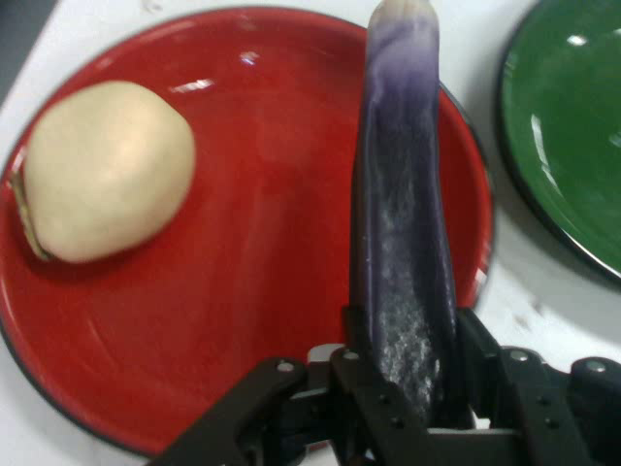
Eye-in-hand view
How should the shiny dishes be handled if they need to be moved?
Gently, keeping them level.

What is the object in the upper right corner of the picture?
It is a shiny green plate, only partly in view.

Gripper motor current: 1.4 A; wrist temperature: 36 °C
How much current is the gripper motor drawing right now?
1.4 A

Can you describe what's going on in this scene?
A black gripper is holding a long, dark purple eggplant over a glossy red plate. A pale, rounded item sits on the left side of that plate, and part of a green plate shows to the right. Everything is on a white surface.

Depth estimate for the spot at pixel x=267, y=401, please. [inches]
4.7 inches

